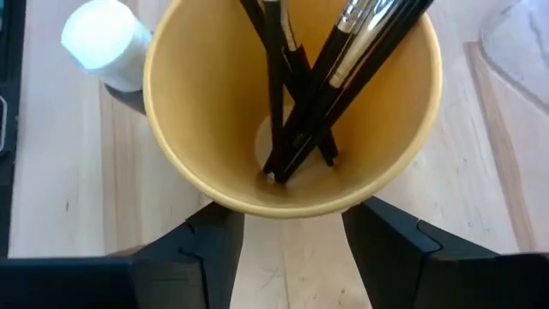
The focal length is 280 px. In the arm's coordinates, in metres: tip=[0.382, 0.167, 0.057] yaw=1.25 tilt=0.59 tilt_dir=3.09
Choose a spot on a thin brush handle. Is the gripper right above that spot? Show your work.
Thin brush handle: at (388, 44)
Going straight down, the gripper lands at: (299, 199)
Gap right in the picture ≈ 0.029 m
Gap up in the picture ≈ 0.040 m
Picture right, in the arm's axes = (cos(yaw), sin(yaw)) = (cos(1.25), sin(1.25)) = (0.315, 0.949)
Picture up, in the arm's axes = (-sin(yaw), cos(yaw)) = (-0.949, 0.315)
Move = gap right × picture right + gap up × picture up = 0.029 × (0.315, 0.949) + 0.040 × (-0.949, 0.315) = (-0.029, 0.040) m
Target = tip + move = (0.382, 0.167) + (-0.029, 0.040) = (0.353, 0.207) m
Length of the move = √((-0.029)² + 0.040²) = 0.049 m
Lined up (within 0.02 m)? 0.049 ≥ 0.02, so no
